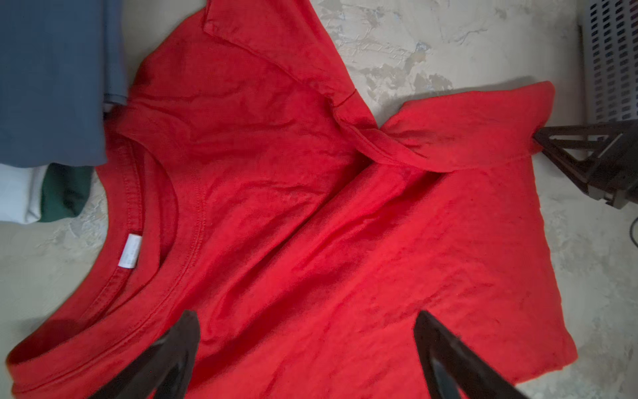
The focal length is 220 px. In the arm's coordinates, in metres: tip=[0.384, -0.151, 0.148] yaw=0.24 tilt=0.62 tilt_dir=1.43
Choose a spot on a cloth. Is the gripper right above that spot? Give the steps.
Cloth: pixel (313, 223)
Where the gripper would land: (272, 265)
Gap right in the picture ~ 0.039 m
Gap up in the picture ~ 0.036 m
Picture right, in the arm's axes = (cos(yaw), sin(yaw)) = (cos(0.24), sin(0.24)) = (0.971, 0.238)
Picture up, in the arm's axes = (-sin(yaw), cos(yaw)) = (-0.238, 0.971)
Move = gap right * picture right + gap up * picture up = 0.039 * (0.971, 0.238) + 0.036 * (-0.238, 0.971) = (0.029, 0.044) m
New position = tip + move = (0.384, -0.151) + (0.029, 0.044) = (0.413, -0.107) m
Length of the move = sqrt(0.029**2 + 0.044**2) = 0.053 m
Lined up (within 0.02 m)? 0.053 >= 0.02, so no
